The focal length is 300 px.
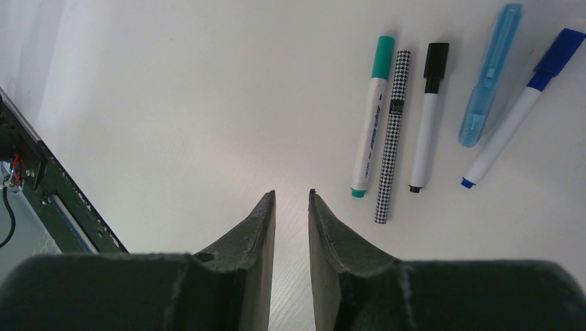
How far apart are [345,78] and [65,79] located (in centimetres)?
44.4

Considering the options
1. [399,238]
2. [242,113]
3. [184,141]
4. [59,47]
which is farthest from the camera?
[59,47]

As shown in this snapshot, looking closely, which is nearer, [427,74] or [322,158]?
[427,74]

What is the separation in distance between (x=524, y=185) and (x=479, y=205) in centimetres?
2.8

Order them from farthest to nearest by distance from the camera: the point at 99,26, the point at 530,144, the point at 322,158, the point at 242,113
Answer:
the point at 99,26, the point at 242,113, the point at 322,158, the point at 530,144

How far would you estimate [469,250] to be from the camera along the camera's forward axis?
0.679 feet

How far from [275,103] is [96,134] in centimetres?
30.0

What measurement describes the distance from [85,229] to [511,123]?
544 millimetres

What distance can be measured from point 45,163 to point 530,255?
645 millimetres

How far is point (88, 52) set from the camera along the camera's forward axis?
0.411 meters

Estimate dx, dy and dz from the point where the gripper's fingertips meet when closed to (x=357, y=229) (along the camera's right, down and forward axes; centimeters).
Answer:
(5.3, 3.5, 9.5)

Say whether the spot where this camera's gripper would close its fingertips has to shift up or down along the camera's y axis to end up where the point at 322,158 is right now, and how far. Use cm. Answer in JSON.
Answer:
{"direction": "up", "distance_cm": 2.3}

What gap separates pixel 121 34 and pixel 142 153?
6.03 inches

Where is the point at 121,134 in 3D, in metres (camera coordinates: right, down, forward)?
(-0.229, -0.042, 0.389)

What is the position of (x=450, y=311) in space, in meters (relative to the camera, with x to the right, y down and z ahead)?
(0.016, 0.015, 0.031)

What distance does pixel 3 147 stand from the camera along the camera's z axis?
498mm

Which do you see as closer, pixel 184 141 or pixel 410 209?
pixel 410 209

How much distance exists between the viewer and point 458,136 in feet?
0.636

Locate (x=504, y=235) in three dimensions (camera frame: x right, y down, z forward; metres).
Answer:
(0.139, 0.047, 0.196)

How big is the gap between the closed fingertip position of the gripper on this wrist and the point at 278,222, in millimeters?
138

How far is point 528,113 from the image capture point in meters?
0.185

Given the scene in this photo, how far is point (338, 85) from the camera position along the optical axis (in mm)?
243

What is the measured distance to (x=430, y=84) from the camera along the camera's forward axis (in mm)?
203

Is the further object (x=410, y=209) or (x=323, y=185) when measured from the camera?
(x=323, y=185)

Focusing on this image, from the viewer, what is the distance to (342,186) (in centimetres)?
24.9

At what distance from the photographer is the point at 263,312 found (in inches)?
3.38

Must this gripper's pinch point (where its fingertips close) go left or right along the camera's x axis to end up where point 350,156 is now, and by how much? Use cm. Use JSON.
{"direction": "right", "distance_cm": 4.6}
